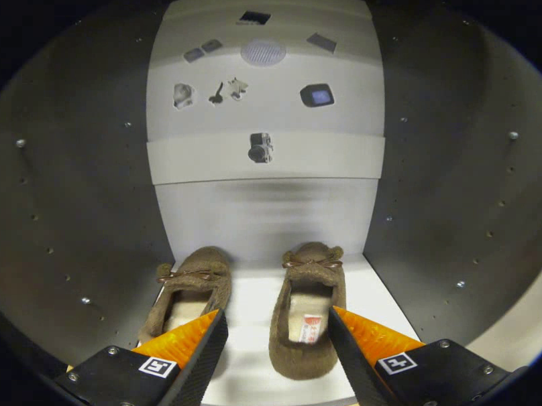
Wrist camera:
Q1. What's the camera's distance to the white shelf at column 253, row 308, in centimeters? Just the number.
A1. 25.0

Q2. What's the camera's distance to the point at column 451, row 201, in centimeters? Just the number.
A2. 15.8

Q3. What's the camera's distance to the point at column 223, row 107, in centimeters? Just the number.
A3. 25.7

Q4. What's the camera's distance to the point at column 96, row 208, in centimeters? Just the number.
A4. 16.7

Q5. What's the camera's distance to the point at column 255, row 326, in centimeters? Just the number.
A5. 22.1

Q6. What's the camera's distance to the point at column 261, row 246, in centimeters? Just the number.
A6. 33.9

